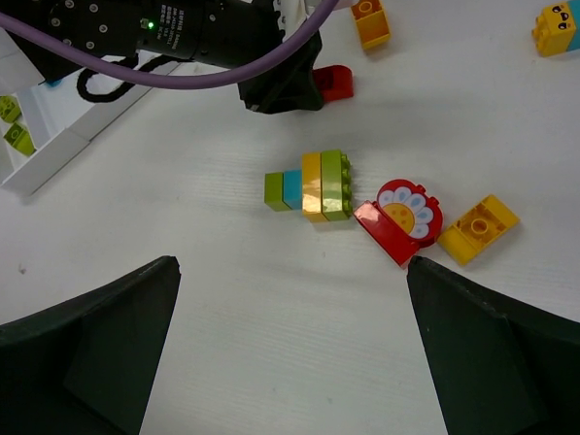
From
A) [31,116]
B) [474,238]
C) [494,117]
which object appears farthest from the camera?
[31,116]

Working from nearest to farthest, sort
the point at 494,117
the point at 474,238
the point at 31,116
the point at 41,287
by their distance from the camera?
the point at 474,238, the point at 494,117, the point at 41,287, the point at 31,116

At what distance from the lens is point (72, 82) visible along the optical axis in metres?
0.57

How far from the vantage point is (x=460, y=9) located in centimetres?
39.7

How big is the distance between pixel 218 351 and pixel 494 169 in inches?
12.48

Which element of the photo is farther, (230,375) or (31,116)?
(31,116)

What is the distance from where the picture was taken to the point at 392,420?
320mm

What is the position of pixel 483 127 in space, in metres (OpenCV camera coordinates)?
(0.183, -0.085, 0.358)

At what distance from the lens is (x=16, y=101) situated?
58.3 cm

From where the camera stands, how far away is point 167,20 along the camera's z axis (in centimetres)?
26.4

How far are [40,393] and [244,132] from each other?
0.40 metres

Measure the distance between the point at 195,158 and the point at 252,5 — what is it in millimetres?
203

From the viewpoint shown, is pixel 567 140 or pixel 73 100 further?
pixel 73 100

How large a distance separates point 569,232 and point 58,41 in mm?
393

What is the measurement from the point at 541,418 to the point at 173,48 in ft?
0.99

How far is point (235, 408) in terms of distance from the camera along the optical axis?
0.37 metres

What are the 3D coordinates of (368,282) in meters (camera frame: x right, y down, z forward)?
(0.073, 0.060, 0.356)

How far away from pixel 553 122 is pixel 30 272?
0.62 m

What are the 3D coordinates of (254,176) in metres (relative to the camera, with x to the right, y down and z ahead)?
(-0.040, -0.046, 0.427)

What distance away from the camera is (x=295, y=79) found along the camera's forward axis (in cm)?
35.4

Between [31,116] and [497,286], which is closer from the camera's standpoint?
[497,286]

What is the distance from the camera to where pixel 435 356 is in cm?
12.0

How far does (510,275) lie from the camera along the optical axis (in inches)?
12.54
